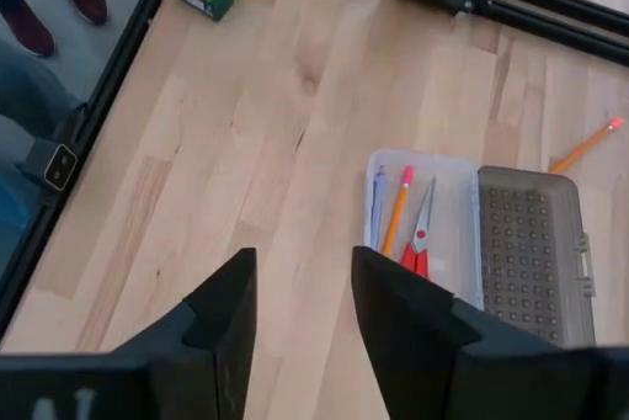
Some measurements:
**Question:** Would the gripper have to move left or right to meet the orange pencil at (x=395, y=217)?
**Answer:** Confirmed: right.

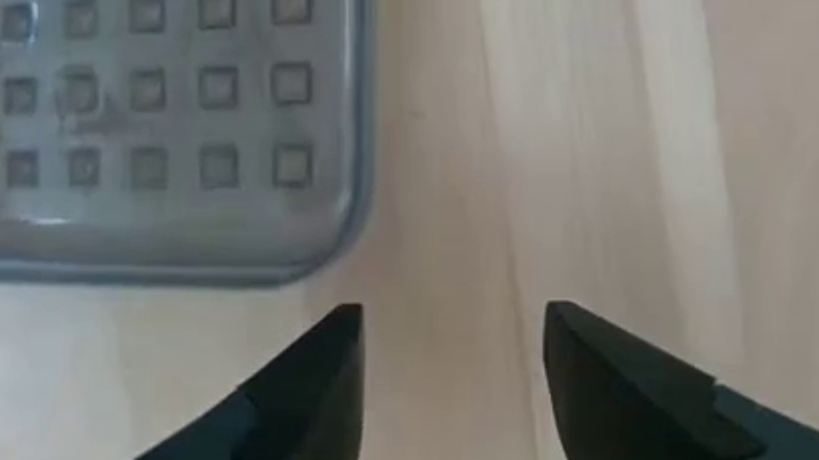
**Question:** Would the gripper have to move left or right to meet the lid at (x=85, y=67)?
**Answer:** Confirmed: left.

